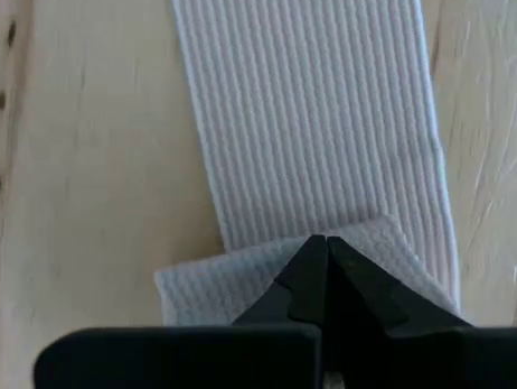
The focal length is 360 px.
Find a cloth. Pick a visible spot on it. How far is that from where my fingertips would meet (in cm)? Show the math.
Where the fingertips would meet: at (327, 250), depth ≈ 10.9 cm
Cloth: at (304, 54), depth ≈ 11.1 cm
Ahead = object depth - fingertip depth = 11.1 - 10.9 = 0.2 cm
Right of the fingertips ≈ -0.7 cm
Down from the fingertips ≈ -6.0 cm
Total distance = √(ahead² + right² + down²) = √(0.2² + (-0.7)² + (-6.0)²) = 6.0 cm
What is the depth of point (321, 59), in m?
0.111
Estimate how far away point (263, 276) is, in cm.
11.1
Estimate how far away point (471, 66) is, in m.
0.113
